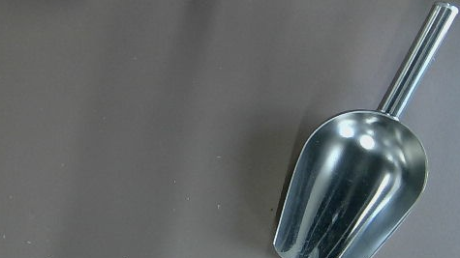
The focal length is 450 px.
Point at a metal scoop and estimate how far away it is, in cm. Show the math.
Pixel: (358, 178)
Opposite edges: (340, 114), (426, 169)
Size in the image = √((426 − 340)² + (169 − 114)²) = 102 px
Physical size ≈ 7.7 cm
Depth = focal length × physical size / size in the image = 450 × 7.7 / 102 = 34.0 cm
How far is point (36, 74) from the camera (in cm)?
39.4
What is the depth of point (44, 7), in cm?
39.6
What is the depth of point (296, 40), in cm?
38.9
